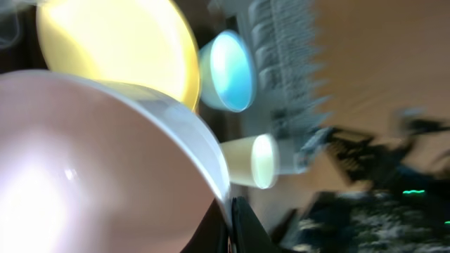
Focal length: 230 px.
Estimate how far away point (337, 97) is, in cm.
86.3
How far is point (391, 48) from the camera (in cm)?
75.5
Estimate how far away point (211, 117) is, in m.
0.365
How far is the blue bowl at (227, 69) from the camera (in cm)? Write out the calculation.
Real size ≈ 12.2 cm
Edge pixels: (225, 31), (229, 110)
Size in the image = √((229 - 225)² + (110 - 31)²) = 79 px
Distance from the camera = focal length × real size / size in the image = 230 × 12.2 / 79 = 35.5 cm
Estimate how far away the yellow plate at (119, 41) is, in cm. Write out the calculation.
Real size ≈ 17.1 cm
Edge pixels: (37, 14), (197, 59)
Size in the image = √((197 - 37)² + (59 - 14)²) = 166 px
Distance from the camera = focal length × real size / size in the image = 230 × 17.1 / 166 = 23.7 cm
